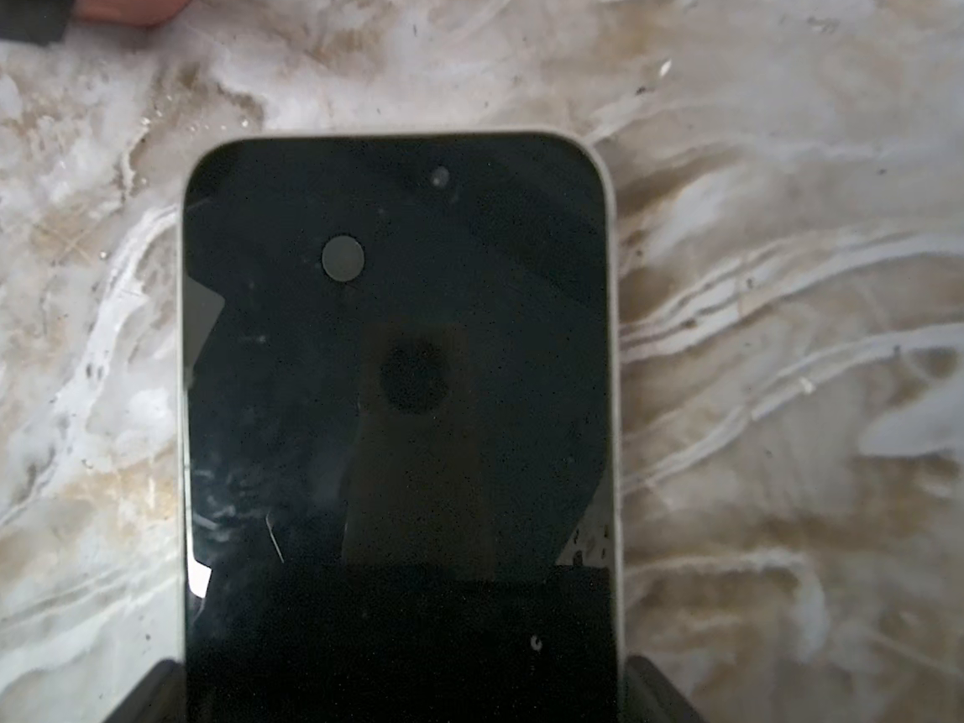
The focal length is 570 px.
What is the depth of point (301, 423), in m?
0.092
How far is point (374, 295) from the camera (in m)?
0.092
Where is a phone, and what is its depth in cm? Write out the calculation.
Position in the image: (400, 414)
Edges: (185, 504), (615, 502)
Apparent span = √((615 - 185)² + (504 - 502)²) = 430 px
True span ≈ 6.9 cm
Distance = focal length × true span / apparent span = 570 × 6.9 / 430 = 9.1 cm
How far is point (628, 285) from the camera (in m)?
0.108
